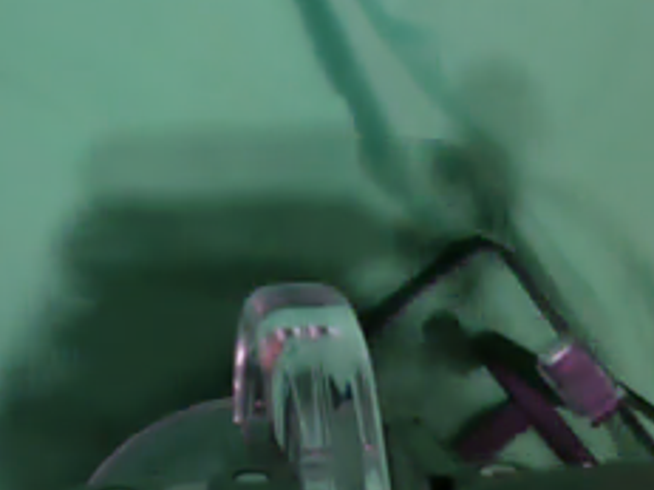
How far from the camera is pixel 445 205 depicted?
17.95 inches

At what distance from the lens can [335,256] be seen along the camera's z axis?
0.452 metres

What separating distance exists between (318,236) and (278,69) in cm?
6.0

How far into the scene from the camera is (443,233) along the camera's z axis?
1.504 feet

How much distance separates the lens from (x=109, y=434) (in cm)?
45.0

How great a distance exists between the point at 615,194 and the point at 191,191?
5.86 inches

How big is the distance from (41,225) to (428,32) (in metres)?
0.146

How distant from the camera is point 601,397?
0.324m

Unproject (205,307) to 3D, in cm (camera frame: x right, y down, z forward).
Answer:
(-4.2, 2.2, 44.6)

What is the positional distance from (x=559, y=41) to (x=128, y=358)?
0.183 m

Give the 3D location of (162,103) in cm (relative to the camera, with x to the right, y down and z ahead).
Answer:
(-5.4, -4.7, 42.6)

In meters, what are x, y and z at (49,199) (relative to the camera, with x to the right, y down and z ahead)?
(-0.093, -0.015, 0.425)

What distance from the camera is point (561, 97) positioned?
456mm

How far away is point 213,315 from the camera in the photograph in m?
0.448

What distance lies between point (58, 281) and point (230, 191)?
0.067 m

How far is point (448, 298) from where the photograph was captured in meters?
0.463

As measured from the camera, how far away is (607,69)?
1.501 feet

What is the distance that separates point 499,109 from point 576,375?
15.2 cm
